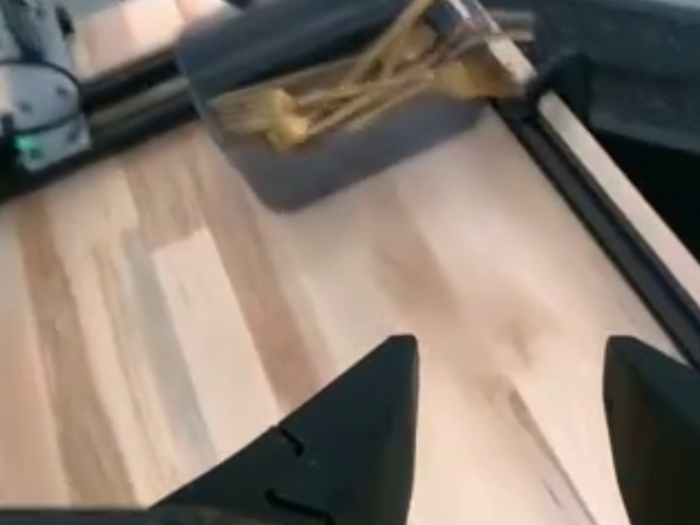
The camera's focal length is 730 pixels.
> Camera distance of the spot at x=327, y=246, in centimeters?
Approximately 50.8 cm.
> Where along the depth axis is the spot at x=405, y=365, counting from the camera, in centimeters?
The depth is 9.5 cm.
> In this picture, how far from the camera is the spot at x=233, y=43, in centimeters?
Close to 53.3 cm.
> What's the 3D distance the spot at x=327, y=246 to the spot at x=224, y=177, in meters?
Looks like 0.109 m.
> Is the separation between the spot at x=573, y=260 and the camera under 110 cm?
yes
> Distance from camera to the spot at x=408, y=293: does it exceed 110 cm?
no
